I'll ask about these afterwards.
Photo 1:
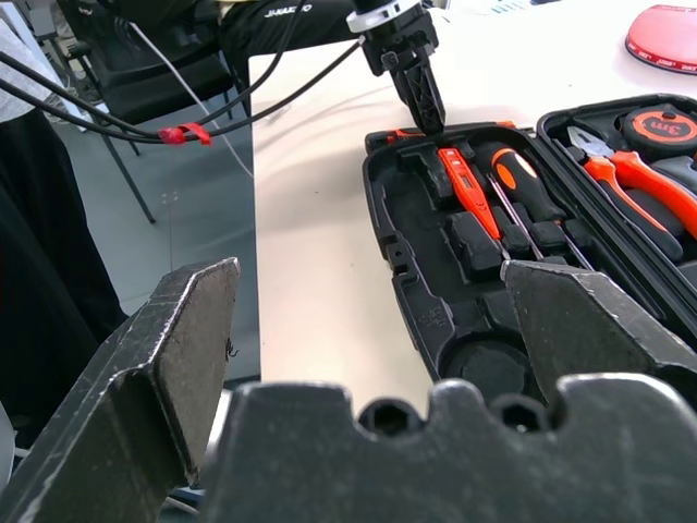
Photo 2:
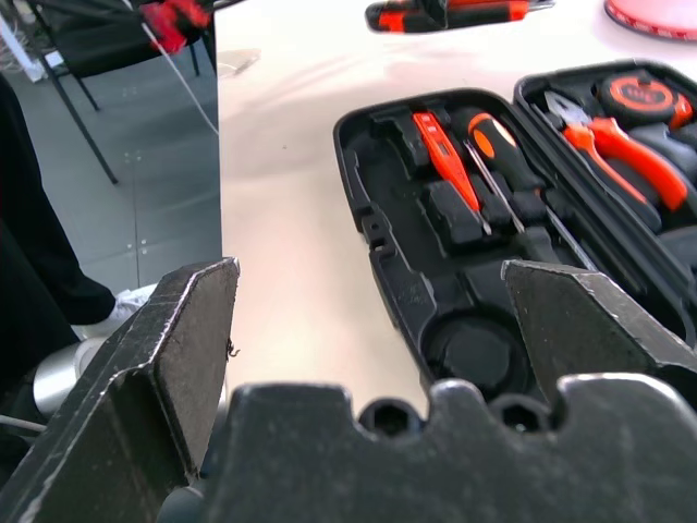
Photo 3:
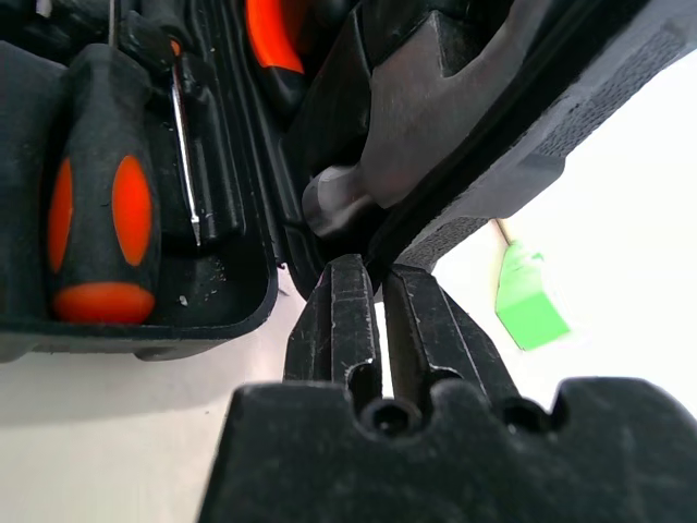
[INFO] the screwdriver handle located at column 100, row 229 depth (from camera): 105 millimeters
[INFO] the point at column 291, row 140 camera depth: 153 millimeters
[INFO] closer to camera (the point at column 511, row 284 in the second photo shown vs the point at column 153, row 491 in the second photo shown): The point at column 153, row 491 in the second photo shown
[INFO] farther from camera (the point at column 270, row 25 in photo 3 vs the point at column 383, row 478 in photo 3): The point at column 270, row 25 in photo 3
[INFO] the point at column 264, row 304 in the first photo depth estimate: 259 millimeters
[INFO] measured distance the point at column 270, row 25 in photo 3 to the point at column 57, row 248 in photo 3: 115 millimeters
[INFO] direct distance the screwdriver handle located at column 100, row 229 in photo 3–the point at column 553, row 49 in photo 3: 105 millimeters
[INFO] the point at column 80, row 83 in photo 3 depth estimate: 123 millimeters
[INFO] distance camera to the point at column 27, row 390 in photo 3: 97 millimeters
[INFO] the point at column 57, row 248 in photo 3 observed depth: 102 millimeters
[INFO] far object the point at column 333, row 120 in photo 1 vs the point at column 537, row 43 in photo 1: The point at column 537, row 43 in photo 1
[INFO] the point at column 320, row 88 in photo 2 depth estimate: 375 millimeters
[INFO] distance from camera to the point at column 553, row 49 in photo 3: 77 millimeters
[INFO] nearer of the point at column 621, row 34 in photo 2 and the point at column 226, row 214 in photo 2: The point at column 226, row 214 in photo 2
